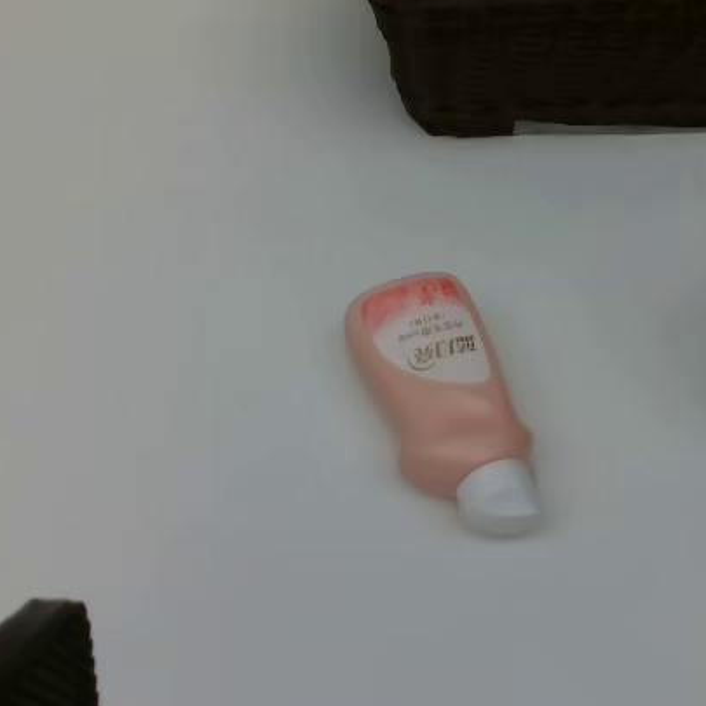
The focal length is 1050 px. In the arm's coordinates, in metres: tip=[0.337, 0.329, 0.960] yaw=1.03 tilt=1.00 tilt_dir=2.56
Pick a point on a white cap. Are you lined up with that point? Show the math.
White cap: at (501, 499)
Spot straight below the gripper: below the picture
Offset right in the picture: about 0.042 m
Offset up in the picture: about 0.130 m
Picture right, in the arm's axes = (cos(yaw), sin(yaw)) = (cos(1.03), sin(1.03)) = (0.515, 0.857)
Picture up, in the arm's axes = (-sin(yaw), cos(yaw)) = (-0.857, 0.515)
Move = offset right * picture right + offset up * picture up = 0.042 * (0.515, 0.857) + 0.130 * (-0.857, 0.515) = (-0.090, 0.103) m
Target = tip + move = (0.337, 0.329) + (-0.090, 0.103) = (0.247, 0.432) m
Distance to move = sqrt((-0.090)^2 + 0.103^2) = 0.137 m
Lined up (within 0.02 m)? 0.137 >= 0.02, so no
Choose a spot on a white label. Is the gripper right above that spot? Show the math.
White label: at (434, 346)
Spot straight below the gripper: below the picture
Offset right in the picture: about 0.020 m
Offset up in the picture: about 0.196 m
Picture right, in the arm's axes = (cos(yaw), sin(yaw)) = (cos(1.03), sin(1.03)) = (0.515, 0.857)
Picture up, in the arm's axes = (-sin(yaw), cos(yaw)) = (-0.857, 0.515)
Move = offset right * picture right + offset up * picture up = 0.020 * (0.515, 0.857) + 0.196 * (-0.857, 0.515) = (-0.158, 0.118) m
Target = tip + move = (0.337, 0.329) + (-0.158, 0.118) = (0.179, 0.447) m
Distance to move = sqrt((-0.158)^2 + 0.118^2) = 0.197 m
Lined up (within 0.02 m)? 0.197 >= 0.02, so no
